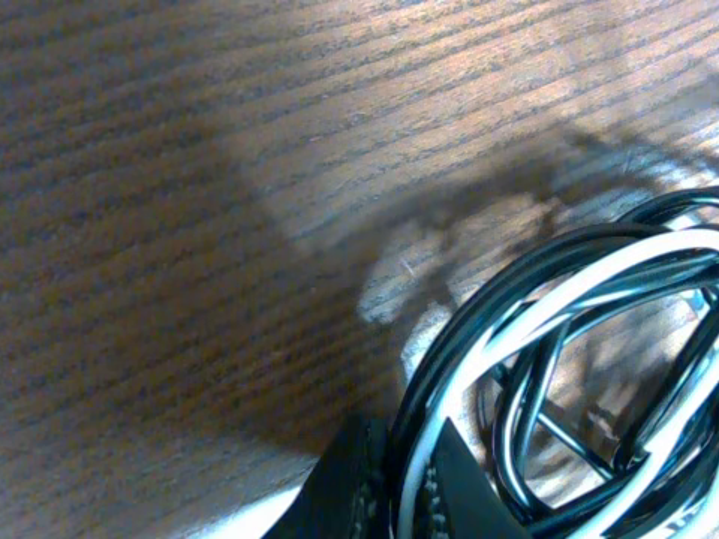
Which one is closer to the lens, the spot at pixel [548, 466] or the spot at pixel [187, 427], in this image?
spot at pixel [187, 427]
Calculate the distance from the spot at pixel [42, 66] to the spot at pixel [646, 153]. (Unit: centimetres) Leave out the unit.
11.9
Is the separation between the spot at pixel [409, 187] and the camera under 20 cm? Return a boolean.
true
